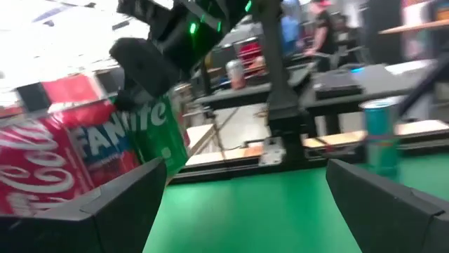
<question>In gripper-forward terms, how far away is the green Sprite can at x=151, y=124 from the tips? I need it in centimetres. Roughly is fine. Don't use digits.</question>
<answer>eighteen centimetres</answer>
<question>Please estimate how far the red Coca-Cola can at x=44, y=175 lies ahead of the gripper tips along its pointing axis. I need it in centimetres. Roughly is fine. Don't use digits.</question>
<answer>five centimetres</answer>
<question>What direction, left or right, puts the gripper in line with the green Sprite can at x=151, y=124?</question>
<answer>left</answer>
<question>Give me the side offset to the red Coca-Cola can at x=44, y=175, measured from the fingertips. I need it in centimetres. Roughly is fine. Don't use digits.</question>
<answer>fifteen centimetres to the left</answer>
